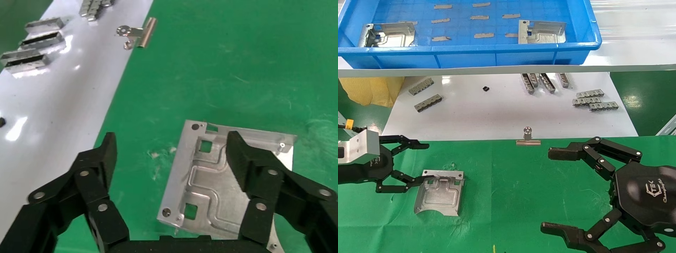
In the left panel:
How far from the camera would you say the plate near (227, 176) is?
Approximately 236 mm.

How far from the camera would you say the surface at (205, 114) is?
Approximately 288 mm.

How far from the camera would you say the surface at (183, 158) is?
Approximately 250 mm.

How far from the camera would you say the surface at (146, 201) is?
Approximately 244 mm.

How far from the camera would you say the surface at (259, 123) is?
Approximately 272 mm.

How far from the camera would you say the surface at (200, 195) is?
Approximately 230 mm.

